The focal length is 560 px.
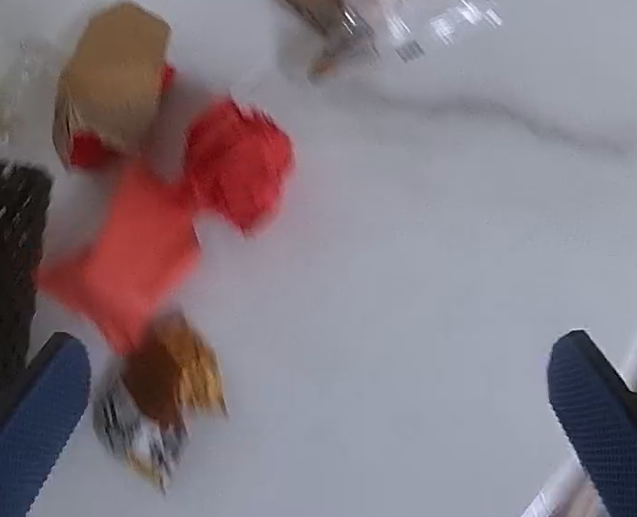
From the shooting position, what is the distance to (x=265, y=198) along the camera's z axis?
0.720 ft

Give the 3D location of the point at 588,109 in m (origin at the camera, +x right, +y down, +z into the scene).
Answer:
(0.125, -0.065, 0.233)

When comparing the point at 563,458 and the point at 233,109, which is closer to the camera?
the point at 563,458

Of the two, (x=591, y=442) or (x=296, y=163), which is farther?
(x=296, y=163)

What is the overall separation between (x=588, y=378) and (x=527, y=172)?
0.154 metres

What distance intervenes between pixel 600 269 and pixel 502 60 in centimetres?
11.0

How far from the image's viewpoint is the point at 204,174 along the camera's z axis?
0.702ft

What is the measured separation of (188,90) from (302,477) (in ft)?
0.653

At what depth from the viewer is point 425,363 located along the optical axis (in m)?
0.218

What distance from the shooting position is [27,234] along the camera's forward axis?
0.220 m

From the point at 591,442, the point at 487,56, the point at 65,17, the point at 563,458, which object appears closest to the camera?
the point at 591,442

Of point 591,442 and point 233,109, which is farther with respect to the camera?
point 233,109

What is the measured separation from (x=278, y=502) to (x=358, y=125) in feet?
0.555

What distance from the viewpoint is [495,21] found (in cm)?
25.7

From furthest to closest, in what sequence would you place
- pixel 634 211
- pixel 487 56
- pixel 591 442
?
pixel 487 56
pixel 634 211
pixel 591 442

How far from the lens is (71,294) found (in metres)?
0.231

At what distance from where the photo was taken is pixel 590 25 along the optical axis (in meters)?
0.245

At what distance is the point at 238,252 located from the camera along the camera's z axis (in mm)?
249

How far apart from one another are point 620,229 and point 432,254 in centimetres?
8.3

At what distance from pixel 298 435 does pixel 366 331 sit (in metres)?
0.050

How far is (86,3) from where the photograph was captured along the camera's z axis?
0.329m

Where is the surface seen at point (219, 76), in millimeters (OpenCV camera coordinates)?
(-52, -95, 282)

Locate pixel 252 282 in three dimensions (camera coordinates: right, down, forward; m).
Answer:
(-0.029, 0.010, 0.243)
